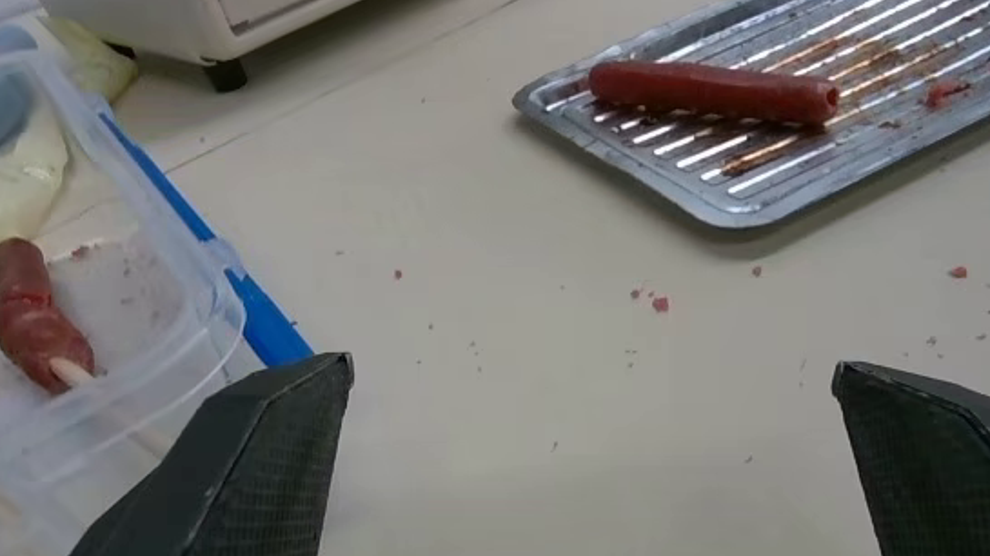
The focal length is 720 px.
the small glossy reddish-brown sausage at pixel (700, 89) width (real) (inches): 0.6
range to the small glossy reddish-brown sausage at pixel (700, 89) (inches): 10.5
the tray distance from lens (inches): 12.3
